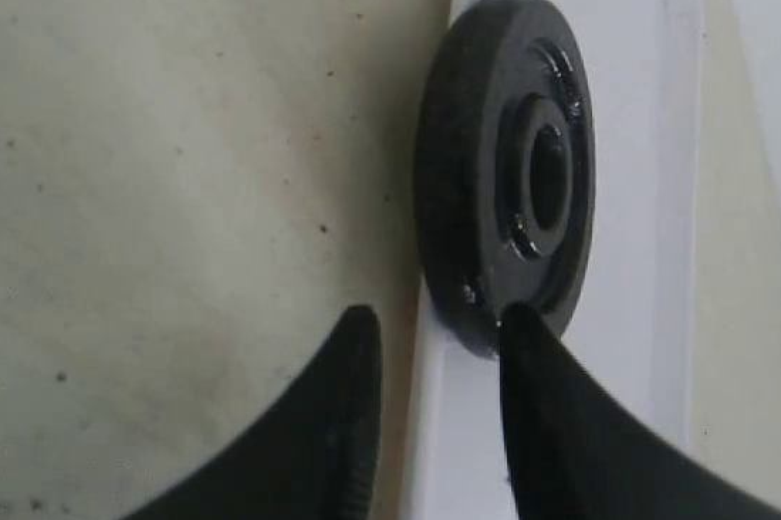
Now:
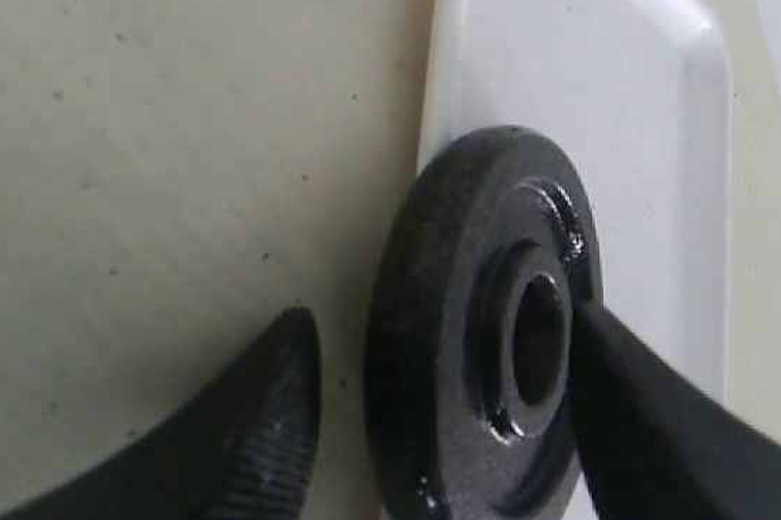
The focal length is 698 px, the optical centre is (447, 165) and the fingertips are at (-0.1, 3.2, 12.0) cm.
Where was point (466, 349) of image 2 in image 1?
[495, 178]
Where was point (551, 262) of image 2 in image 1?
[557, 115]
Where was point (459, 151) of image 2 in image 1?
[486, 3]
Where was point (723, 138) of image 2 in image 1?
[694, 66]
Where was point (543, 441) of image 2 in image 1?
[552, 261]
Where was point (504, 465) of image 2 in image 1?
[526, 278]
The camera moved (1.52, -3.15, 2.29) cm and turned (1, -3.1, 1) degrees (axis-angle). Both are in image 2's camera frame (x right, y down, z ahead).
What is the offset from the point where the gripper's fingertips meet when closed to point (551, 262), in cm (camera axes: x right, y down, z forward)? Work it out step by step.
Match in image 1: (557, 115)
Lens distortion: small
With the camera's turn undone = (557, 115) rotated by (-1, 3.1, -1) degrees = (595, 125)
Parallax in y = 125 − 262 = -137 px
Pixels from centre = 125 − 165 = -40 px
Depth = (focal length × move down − pixels from centre × move ahead) / parallax = (698 × (-3.15) − (-40) × 2.29) / (-137) = (-2198.7 − (-91.6)) / (-137) = -2107.1 / (-137) = 15.4 cm
Right of the camera = (x − centre x) × depth / focal length = (551 − 447) × 15.4 / 698 = 2.3 cm
Down from the camera = (y − centre y) × depth / focal length = (262 − 165) × 15.4 / 698 = 2.1 cm
From the fingertips = (right, down, depth) − fingertips = (2.3, 2.1, 15.4) − (-0.1, 3.2, 12.0) = (2.4, -1.1, 3.4) cm
Between the fingers? no
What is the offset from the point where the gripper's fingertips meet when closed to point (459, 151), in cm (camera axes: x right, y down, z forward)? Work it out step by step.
Match in image 1: (486, 3)
Lens distortion: small
With the camera's turn undone = (486, 3) rotated by (-1, 3.1, -1) degrees = (521, 14)
Parallax in y = 14 − 151 = -137 px
Pixels from centre = 14 − 165 = -151 px
Depth = (focal length × move down − pixels from centre × move ahead) / parallax = (698 × (-3.15) − (-151) × 2.29) / (-137) = (-2198.7 − (-345.79)) / (-137) = -1852.91 / (-137) = 13.5 cm
Right of the camera = (x − centre x) × depth / focal length = (459 − 447) × 13.5 / 698 = 0.2 cm
Down from the camera = (y − centre y) × depth / focal length = (151 − 165) × 13.5 / 698 = -0.3 cm
From the fingertips = (right, down, depth) − fingertips = (0.2, -0.3, 13.5) − (-0.1, 3.2, 12.0) = (0.3, -3.5, 1.5) cm
Between the fingers? no
